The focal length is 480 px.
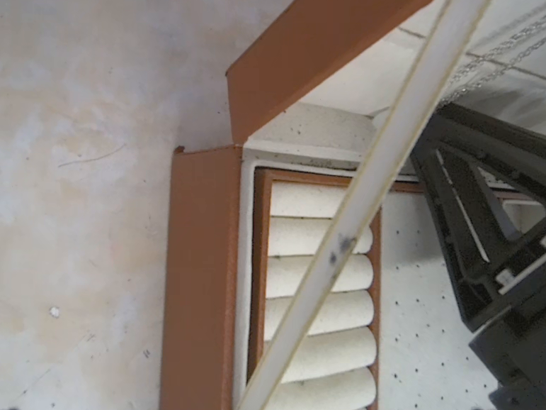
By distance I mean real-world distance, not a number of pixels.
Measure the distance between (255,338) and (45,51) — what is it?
13.2 centimetres

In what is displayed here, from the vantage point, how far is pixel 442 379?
24.1 cm

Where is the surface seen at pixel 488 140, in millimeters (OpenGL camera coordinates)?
(76, 23, -177)

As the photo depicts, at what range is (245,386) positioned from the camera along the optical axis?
166 mm

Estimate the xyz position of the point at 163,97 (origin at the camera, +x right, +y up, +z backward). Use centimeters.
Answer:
(-5.1, 4.6, -21.0)

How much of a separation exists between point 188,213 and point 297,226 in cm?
4.8

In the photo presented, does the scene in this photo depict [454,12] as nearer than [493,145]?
Yes

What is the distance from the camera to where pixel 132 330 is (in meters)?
0.208

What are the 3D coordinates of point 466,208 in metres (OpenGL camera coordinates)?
(0.075, 0.000, -0.198)

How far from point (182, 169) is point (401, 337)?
11.8 cm

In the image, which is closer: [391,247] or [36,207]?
[36,207]

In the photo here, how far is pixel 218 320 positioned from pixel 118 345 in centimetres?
6.2

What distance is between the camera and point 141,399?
21.3cm

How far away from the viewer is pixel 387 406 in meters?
0.215

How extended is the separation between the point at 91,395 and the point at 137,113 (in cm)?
11.2

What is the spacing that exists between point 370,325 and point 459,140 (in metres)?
0.080

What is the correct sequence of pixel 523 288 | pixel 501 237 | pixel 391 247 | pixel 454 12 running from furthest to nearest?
pixel 391 247, pixel 501 237, pixel 523 288, pixel 454 12

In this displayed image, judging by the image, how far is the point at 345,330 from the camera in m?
0.199

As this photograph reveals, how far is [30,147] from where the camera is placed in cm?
17.9

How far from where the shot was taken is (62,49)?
18.3 cm

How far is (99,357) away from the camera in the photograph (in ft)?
0.659

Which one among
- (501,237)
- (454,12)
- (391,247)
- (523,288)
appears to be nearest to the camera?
(454,12)
